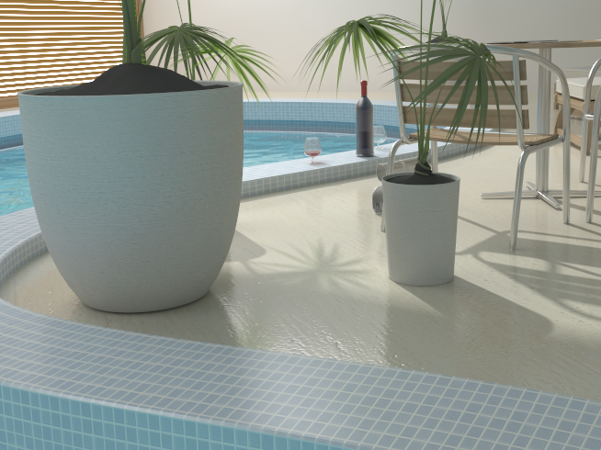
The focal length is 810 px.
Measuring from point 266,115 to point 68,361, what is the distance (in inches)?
282

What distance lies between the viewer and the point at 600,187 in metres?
4.01

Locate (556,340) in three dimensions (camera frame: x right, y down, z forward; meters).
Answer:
(0.65, 0.29, 2.10)

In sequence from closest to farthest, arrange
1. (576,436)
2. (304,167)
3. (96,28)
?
(576,436) → (304,167) → (96,28)

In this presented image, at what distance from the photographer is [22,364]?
1.84 metres

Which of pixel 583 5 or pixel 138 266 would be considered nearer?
pixel 138 266

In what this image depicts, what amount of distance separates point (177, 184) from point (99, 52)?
32.9 feet

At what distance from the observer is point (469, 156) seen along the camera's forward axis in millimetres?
5104

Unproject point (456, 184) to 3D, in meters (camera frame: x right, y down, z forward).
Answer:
(0.48, -0.13, 2.52)

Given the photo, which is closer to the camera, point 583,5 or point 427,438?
point 427,438

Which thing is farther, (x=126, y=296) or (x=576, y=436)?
(x=126, y=296)

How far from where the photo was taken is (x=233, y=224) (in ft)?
8.08

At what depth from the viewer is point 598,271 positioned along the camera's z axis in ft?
8.75

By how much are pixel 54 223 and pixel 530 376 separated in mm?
1320

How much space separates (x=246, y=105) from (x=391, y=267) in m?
6.50

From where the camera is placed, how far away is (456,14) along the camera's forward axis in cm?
1011

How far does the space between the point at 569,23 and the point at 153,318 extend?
851 centimetres

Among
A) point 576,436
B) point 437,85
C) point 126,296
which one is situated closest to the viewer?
point 576,436

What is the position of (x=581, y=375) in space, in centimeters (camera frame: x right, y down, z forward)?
(64, 34, 189)

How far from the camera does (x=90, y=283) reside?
2.32 meters

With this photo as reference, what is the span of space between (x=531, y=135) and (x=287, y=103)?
5.66m

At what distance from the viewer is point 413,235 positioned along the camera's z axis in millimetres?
2523

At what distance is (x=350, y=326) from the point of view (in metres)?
2.24
